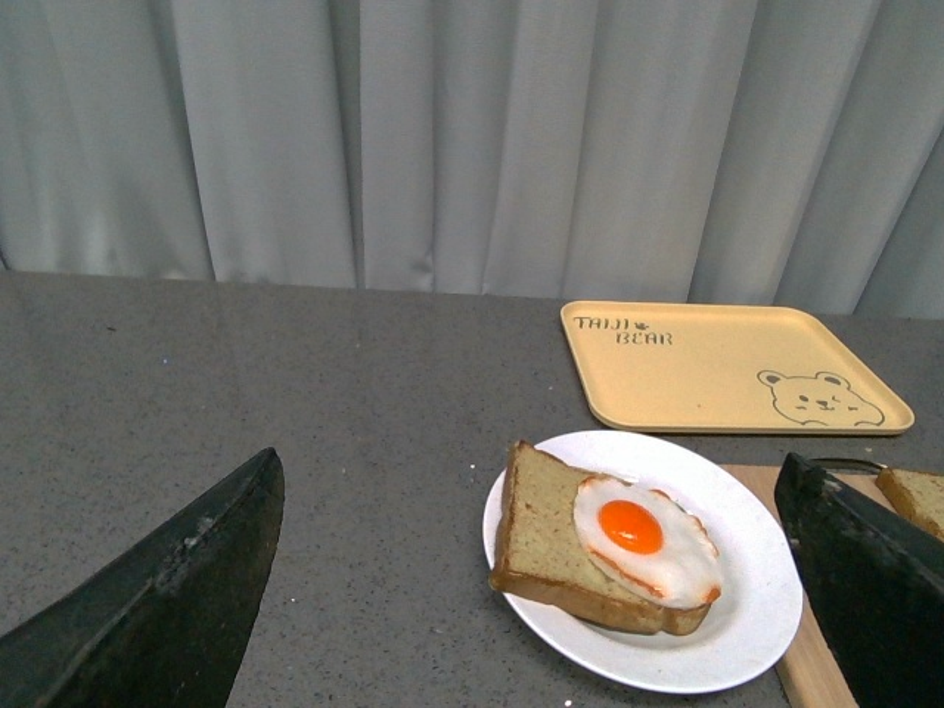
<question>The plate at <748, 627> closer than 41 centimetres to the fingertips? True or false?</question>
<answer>True</answer>
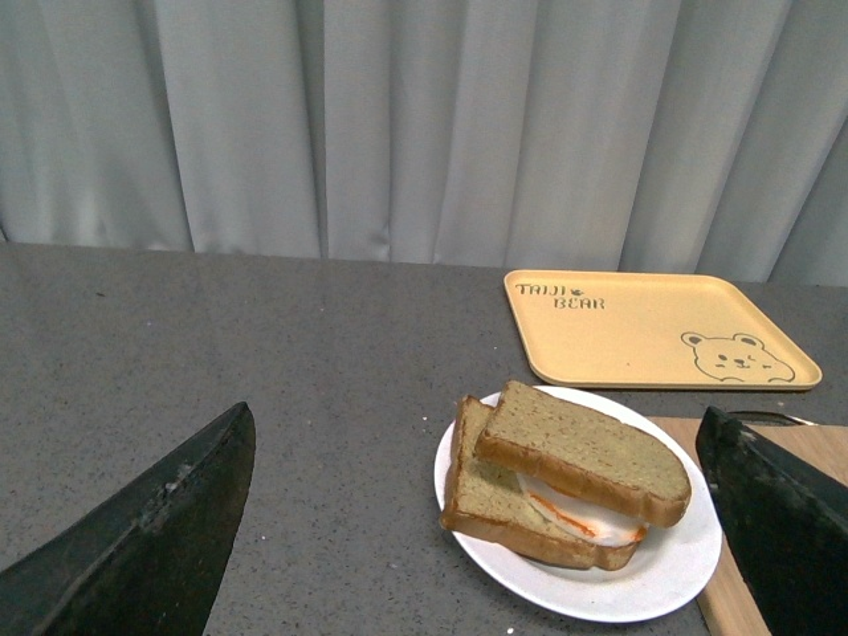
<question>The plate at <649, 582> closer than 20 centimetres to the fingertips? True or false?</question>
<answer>False</answer>
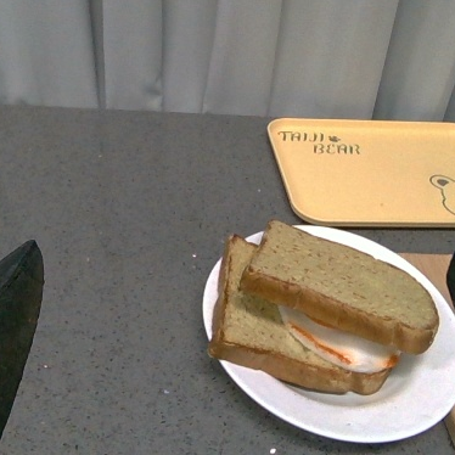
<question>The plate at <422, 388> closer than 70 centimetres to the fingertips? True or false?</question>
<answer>True</answer>
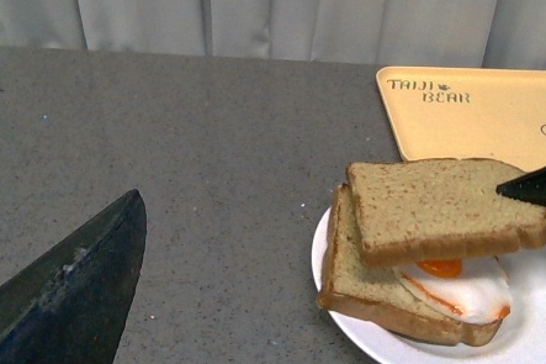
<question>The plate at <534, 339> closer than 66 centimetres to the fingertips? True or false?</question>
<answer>True</answer>
